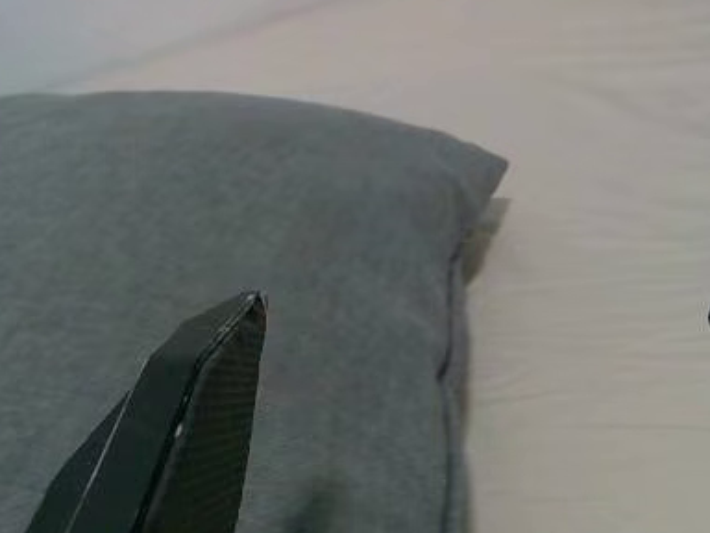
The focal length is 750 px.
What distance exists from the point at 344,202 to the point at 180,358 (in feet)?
0.661

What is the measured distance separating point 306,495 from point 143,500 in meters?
0.142

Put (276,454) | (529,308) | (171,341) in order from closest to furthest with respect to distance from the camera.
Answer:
(171,341), (276,454), (529,308)

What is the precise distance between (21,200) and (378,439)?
5.72 inches

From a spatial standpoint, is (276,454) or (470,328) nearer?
(276,454)

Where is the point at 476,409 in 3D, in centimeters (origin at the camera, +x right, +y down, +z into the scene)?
(4.5, 5.2, 27.7)

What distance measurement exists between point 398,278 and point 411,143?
0.089 meters

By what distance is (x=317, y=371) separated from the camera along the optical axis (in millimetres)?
236

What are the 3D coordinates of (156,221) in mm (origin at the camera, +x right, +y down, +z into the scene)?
(-67, -16, 261)

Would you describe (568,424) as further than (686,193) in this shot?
No

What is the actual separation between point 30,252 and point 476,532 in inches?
6.35

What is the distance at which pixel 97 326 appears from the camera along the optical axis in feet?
0.718

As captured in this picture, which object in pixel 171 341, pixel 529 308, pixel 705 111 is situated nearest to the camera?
pixel 171 341

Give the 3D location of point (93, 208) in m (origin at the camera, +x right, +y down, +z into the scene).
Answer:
(-0.087, -0.020, 0.262)

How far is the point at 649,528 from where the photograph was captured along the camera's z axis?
225 mm

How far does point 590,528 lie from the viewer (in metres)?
0.230

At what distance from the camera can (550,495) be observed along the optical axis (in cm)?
24.1

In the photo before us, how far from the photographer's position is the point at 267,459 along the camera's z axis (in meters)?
0.213

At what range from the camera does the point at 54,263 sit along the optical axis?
237mm

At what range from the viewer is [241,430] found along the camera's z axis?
10.2cm

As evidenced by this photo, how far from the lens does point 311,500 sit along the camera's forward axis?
210 millimetres

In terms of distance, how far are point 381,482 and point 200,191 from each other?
123 millimetres
